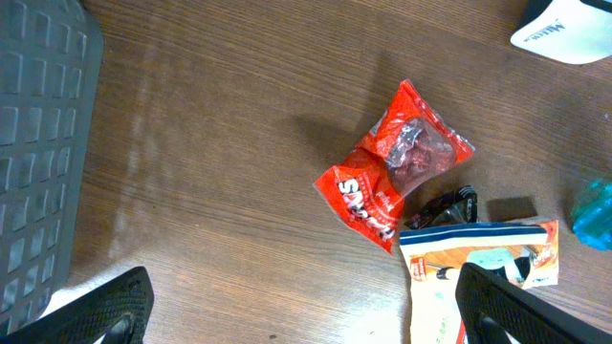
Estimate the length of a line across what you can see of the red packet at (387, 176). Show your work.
Actual span ≈ 14.0 cm
Edges: (346, 224), (439, 117)
Span in the image = √((439 - 346)² + (224 - 117)²) = 142 px
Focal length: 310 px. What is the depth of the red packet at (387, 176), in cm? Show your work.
Distance from the camera = focal length · actual span / span in the image = 310 · 14.0 / 142 = 30.6 cm
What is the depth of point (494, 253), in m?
0.28
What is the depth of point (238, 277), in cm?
36.1
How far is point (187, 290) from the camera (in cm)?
36.3
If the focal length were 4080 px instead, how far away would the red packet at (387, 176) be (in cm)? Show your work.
Distance from the camera = focal length · actual span / span in the image = 4080 · 14.0 / 142 = 402.3 cm
